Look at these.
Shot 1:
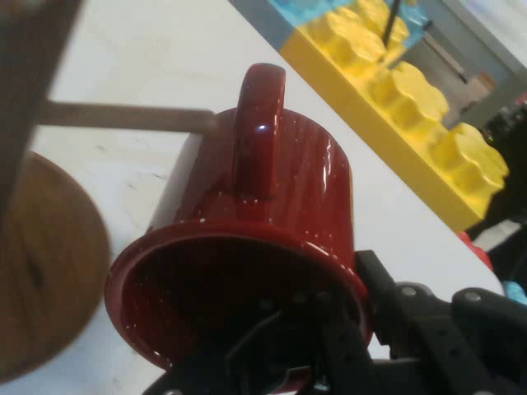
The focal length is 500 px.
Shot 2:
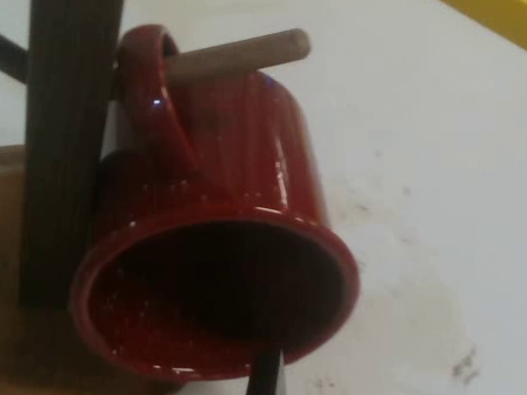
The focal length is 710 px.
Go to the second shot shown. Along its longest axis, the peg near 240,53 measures 4.6 cm.
